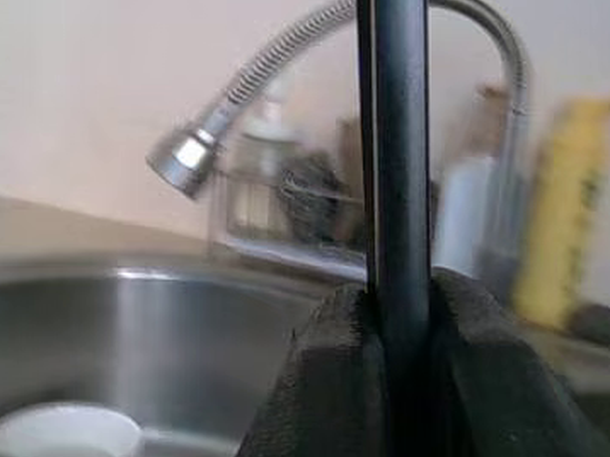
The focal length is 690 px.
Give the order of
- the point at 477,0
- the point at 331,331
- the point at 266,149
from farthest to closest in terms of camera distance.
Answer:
the point at 266,149 → the point at 477,0 → the point at 331,331

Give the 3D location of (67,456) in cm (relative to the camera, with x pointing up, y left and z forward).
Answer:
(-19.1, 19.9, 57.9)

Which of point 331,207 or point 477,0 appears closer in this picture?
point 477,0

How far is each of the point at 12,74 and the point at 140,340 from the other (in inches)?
16.69

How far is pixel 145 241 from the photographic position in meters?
0.726

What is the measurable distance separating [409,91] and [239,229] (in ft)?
1.954

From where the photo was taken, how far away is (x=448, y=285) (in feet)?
0.304

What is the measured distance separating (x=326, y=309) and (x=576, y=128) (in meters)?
0.506

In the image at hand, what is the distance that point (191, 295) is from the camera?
630mm

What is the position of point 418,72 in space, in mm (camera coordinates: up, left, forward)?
(19, -14, 84)

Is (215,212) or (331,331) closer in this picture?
(331,331)

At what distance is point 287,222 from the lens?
2.157ft

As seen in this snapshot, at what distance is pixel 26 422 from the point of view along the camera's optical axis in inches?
23.10

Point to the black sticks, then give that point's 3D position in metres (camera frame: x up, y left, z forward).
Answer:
(391,77), at (0.018, -0.010, 0.081)

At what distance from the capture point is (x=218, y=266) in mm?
650

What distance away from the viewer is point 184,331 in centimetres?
62.6

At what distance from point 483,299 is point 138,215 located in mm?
738

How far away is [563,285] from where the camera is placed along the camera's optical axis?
553 millimetres
